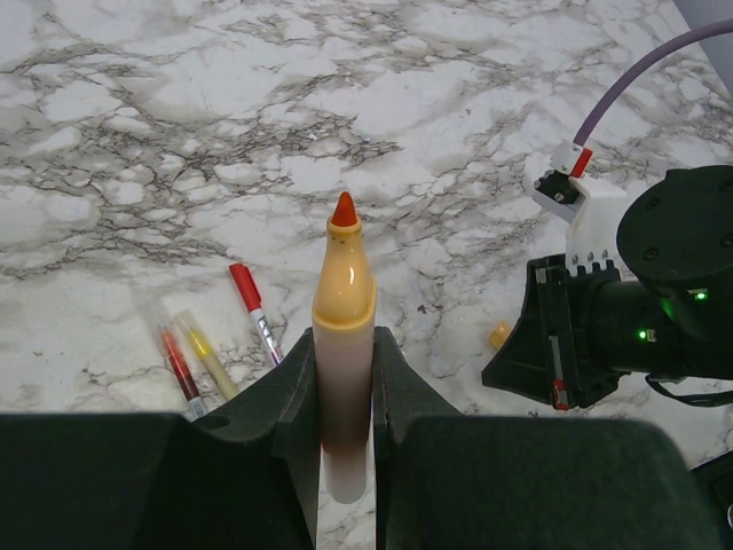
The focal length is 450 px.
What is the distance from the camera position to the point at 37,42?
393mm

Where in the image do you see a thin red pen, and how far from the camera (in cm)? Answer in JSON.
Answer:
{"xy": [175, 358], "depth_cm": 33.0}

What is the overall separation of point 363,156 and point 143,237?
214 millimetres

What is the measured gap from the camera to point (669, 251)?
0.611 ft

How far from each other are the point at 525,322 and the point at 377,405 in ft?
0.843

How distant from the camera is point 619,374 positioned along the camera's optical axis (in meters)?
0.305

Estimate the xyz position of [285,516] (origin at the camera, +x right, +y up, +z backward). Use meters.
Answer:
(-0.012, -0.033, -0.062)

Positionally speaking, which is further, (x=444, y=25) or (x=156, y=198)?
(x=444, y=25)

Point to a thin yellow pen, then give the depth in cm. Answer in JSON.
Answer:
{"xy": [209, 358], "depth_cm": 33.5}

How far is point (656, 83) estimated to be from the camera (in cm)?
62.0

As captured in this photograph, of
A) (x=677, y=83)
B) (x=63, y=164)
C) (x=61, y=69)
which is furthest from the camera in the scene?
(x=677, y=83)

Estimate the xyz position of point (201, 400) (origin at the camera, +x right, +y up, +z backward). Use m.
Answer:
(-0.123, -0.087, -0.325)

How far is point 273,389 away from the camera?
3.60 inches

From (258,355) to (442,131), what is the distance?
305 millimetres

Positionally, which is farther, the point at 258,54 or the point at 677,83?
the point at 677,83

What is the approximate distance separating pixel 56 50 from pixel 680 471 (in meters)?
0.520

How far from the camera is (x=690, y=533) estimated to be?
0.099 ft

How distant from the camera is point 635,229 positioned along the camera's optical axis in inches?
7.96

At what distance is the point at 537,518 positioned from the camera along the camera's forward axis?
0.095 ft
